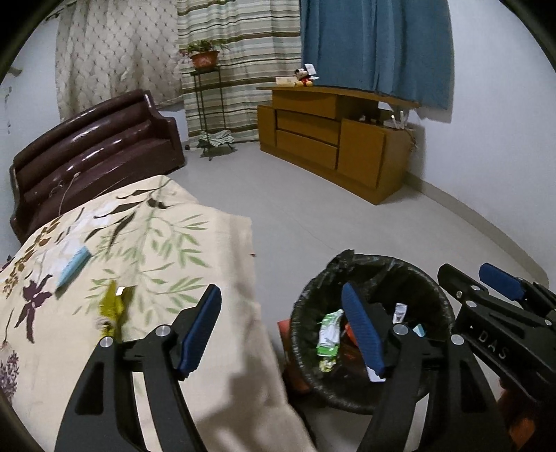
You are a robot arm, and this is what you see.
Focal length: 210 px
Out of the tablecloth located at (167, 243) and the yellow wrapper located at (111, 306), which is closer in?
It's the yellow wrapper.
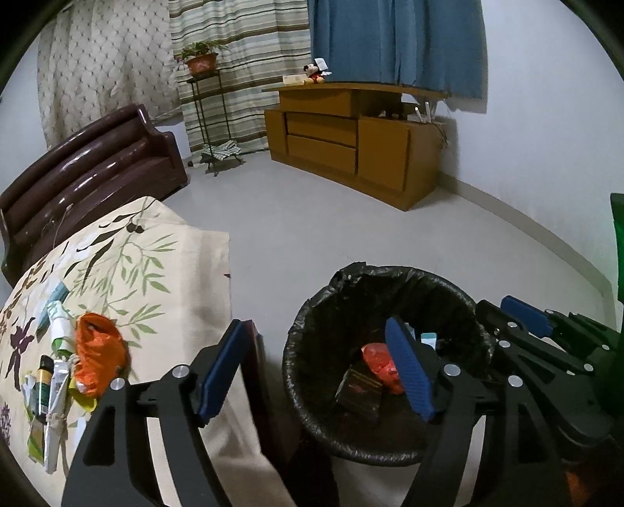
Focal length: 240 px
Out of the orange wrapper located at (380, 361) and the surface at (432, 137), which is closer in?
It's the orange wrapper located at (380, 361).
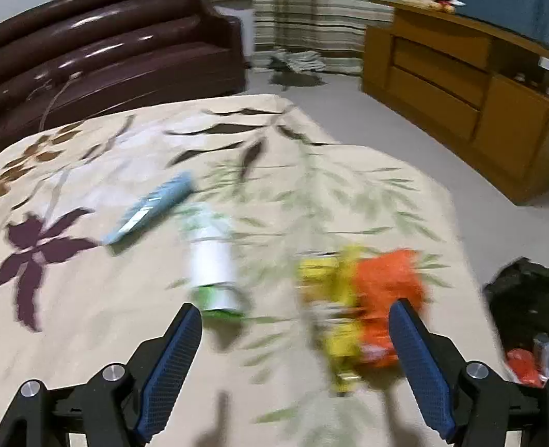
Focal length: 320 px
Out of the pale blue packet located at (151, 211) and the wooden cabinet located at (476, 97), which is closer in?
It's the pale blue packet.
